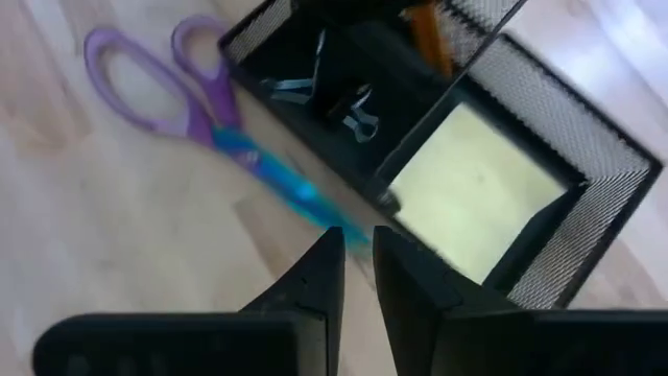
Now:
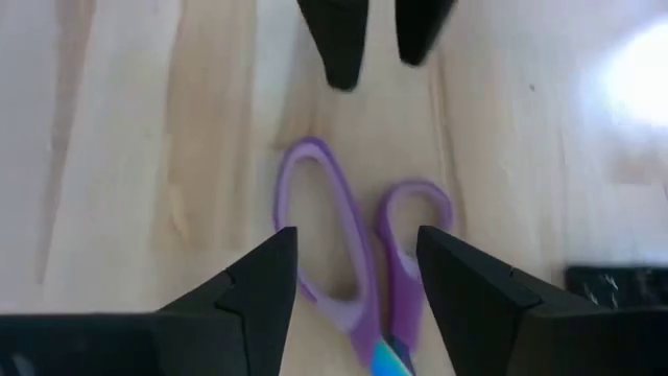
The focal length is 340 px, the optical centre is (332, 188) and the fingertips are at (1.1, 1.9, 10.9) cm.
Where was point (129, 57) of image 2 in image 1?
out of view
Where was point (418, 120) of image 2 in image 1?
out of view
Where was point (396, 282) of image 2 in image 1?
[206, 90]
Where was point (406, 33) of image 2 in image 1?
out of view
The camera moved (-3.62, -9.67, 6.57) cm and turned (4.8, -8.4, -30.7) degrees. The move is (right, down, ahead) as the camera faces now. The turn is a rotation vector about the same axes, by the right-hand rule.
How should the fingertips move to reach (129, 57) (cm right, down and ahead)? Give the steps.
In image 1: out of view, so can't triangulate
Depth ≈ 17.5 cm
Right of the camera ≈ -10.6 cm
Down from the camera ≈ -6.8 cm
From the fingertips = (right, down, depth) - fingertips = (-10.6, -6.8, 17.5) - (1.1, 1.9, 10.9) = (-11.7, -8.7, 6.6) cm
Between the fingers? no
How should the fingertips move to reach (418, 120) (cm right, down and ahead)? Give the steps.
In image 1: out of view, so can't triangulate
Depth ≈ 17.2 cm
Right of the camera = (x - centre x) * depth / focal length = (418 - 332) * 17.2 / 340 = 4.4 cm
Down from the camera = (y - centre y) * depth / focal length = (120 - 188) * 17.2 / 340 = -3.4 cm
From the fingertips = (right, down, depth) - fingertips = (4.4, -3.4, 17.2) - (1.1, 1.9, 10.9) = (3.3, -5.3, 6.3) cm
Between the fingers? no
